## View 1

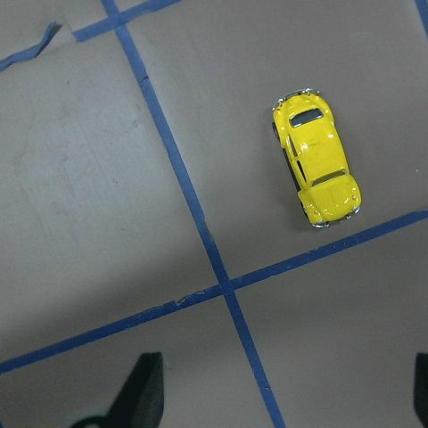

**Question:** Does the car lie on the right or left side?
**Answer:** Right.

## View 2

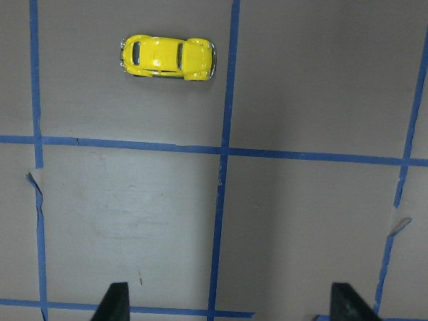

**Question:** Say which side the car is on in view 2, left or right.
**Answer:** Left.

